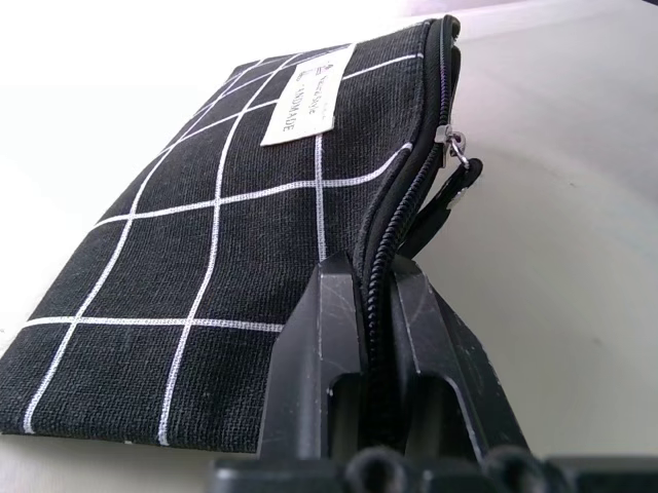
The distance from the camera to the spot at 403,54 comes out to 13.2cm.
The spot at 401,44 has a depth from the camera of 13.6cm.
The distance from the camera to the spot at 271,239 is 11.7cm.
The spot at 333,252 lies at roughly 10.5cm from the camera.
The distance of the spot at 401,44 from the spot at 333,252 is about 8.0cm.
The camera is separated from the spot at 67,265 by 13.8cm.
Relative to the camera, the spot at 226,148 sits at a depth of 14.4cm.
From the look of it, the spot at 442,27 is 13.1cm from the camera.
